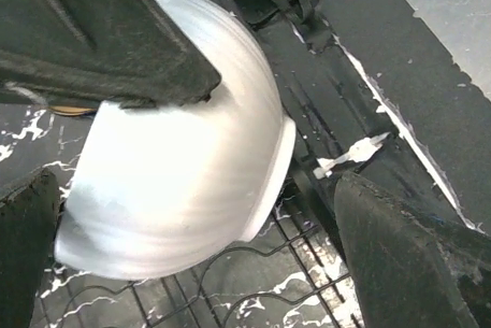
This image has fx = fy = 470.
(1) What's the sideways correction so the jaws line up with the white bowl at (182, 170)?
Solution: left: 0.004 m
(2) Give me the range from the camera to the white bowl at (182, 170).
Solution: 0.137 m
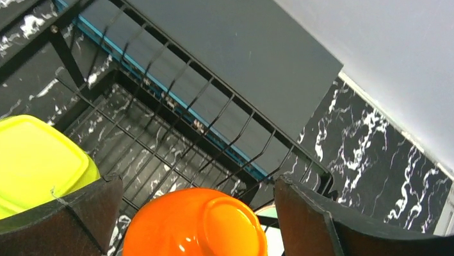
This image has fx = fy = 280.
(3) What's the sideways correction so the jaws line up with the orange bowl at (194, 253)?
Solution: left: 0.003 m
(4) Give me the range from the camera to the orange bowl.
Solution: 0.170 m
